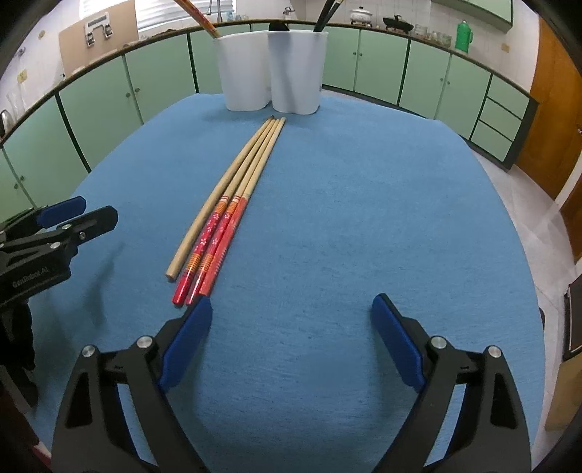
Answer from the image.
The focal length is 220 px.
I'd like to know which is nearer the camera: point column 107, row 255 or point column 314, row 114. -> point column 107, row 255
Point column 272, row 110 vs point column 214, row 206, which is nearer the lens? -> point column 214, row 206
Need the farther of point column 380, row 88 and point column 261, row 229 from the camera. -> point column 380, row 88
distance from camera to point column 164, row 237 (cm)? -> 14.8
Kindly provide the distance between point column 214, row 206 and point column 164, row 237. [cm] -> 4.5
